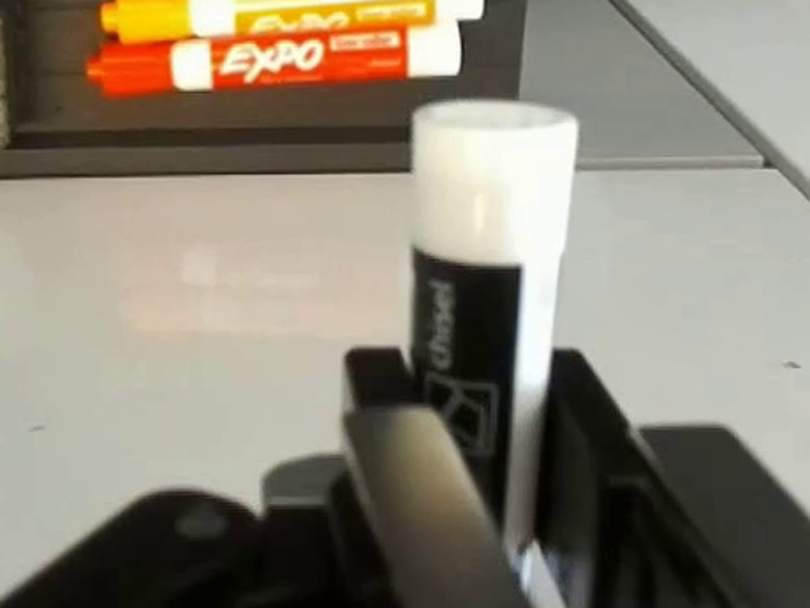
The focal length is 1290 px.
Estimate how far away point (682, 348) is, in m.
0.335
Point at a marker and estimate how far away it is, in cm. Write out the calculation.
Position in the image: (492, 148)
Edges: (413, 325), (552, 326)
Apparent size = √((552 − 413)² + (326 − 325)²) = 139 px
Actual size ≈ 1.6 cm
Depth = focal length × actual size / apparent size = 1290 × 1.6 / 139 = 14.8 cm
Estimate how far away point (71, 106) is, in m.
0.438
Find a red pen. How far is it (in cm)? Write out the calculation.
Position in the image: (196, 66)
Edges: (87, 72), (459, 49)
Apparent size = √((459 − 87)² + (72 − 49)²) = 373 px
Actual size ≈ 12.3 cm
Depth = focal length × actual size / apparent size = 1290 × 12.3 / 373 = 42.5 cm
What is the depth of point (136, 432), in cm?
30.3
